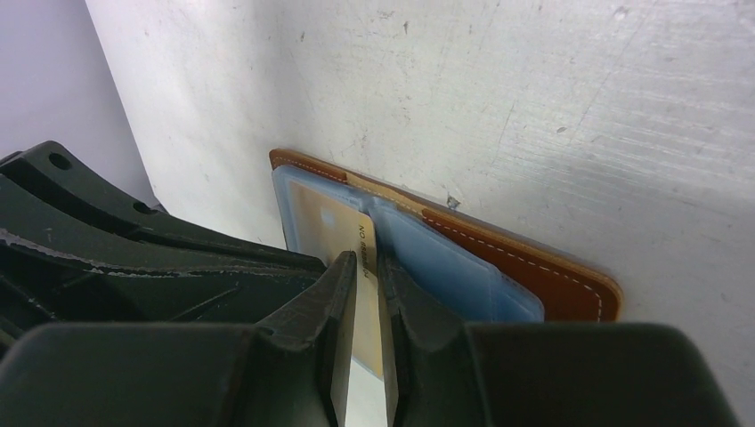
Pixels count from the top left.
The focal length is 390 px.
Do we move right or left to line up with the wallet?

right

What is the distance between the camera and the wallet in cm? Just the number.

9.3

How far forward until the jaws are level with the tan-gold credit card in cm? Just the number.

1.6

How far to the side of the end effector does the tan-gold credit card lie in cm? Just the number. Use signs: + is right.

-1.2

